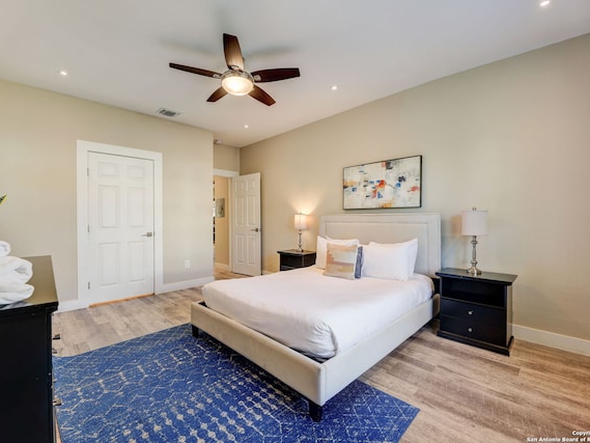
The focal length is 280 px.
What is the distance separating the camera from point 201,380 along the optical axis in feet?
6.89

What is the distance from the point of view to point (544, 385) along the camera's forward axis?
6.97ft

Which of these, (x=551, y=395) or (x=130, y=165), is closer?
(x=551, y=395)

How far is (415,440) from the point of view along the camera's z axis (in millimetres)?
1587

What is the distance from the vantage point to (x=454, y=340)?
9.34 ft

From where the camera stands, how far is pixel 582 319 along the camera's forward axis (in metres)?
2.62

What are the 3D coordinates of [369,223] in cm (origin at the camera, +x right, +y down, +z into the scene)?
(100, 3, 383)

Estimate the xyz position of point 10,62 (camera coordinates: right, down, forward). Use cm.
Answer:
(-296, -165, 279)

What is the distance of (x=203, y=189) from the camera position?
198 inches

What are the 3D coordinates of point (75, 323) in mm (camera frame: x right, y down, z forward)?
(-2583, 1191, 3176)

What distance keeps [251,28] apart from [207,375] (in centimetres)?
287

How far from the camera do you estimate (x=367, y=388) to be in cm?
205

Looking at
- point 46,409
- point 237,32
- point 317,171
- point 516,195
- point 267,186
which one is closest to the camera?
point 46,409

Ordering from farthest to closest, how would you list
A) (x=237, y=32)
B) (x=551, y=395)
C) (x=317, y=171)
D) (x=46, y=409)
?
(x=317, y=171), (x=237, y=32), (x=551, y=395), (x=46, y=409)

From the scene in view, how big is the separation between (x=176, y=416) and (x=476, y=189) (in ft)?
11.3

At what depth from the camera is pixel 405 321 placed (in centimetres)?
254

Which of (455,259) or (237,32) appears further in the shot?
(455,259)

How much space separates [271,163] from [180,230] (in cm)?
212

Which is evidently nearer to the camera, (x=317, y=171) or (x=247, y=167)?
(x=317, y=171)

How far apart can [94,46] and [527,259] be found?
4.64 metres

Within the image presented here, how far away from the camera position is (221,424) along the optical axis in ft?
5.45

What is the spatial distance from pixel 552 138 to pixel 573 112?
253 mm

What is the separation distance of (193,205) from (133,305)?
186 centimetres
